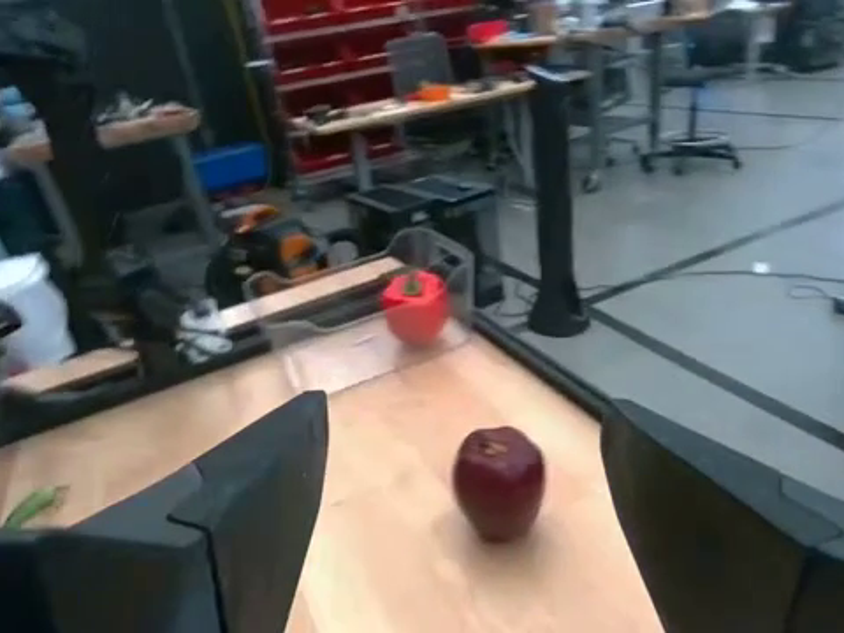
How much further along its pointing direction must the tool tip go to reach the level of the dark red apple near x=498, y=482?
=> roughly 9 inches
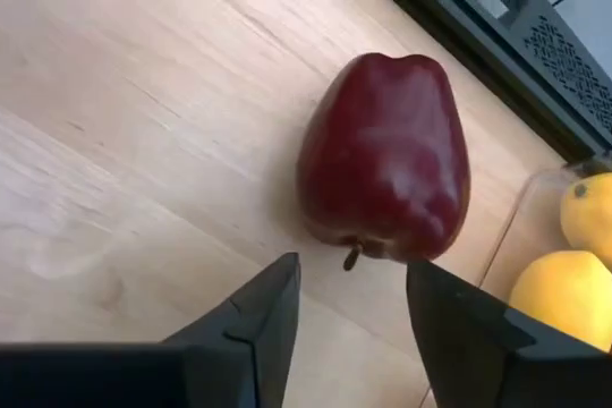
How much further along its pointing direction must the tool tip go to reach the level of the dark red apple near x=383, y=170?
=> roughly 1 inch
